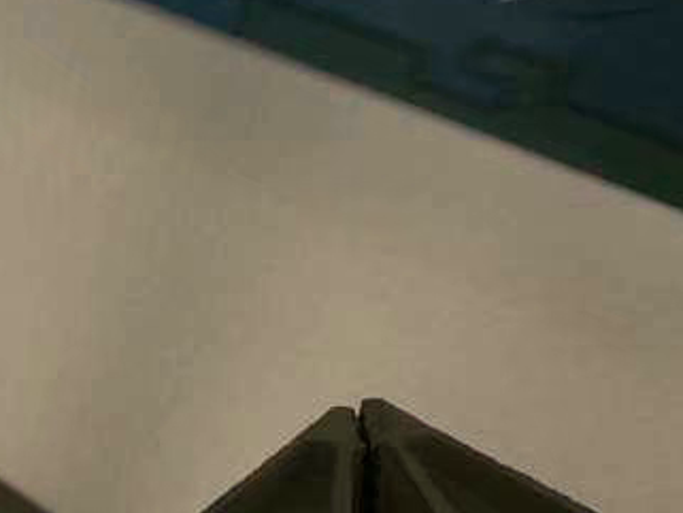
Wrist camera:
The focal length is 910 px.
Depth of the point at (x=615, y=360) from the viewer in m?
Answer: Around 0.249m.
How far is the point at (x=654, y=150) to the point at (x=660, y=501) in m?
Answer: Around 0.135m.
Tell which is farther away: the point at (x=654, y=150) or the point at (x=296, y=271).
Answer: The point at (x=296, y=271).
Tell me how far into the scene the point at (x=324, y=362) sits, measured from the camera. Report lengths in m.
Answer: Around 0.278m.
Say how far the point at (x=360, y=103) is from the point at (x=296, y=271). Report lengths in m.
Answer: Around 0.054m.
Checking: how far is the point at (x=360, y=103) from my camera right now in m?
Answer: Around 0.259m.
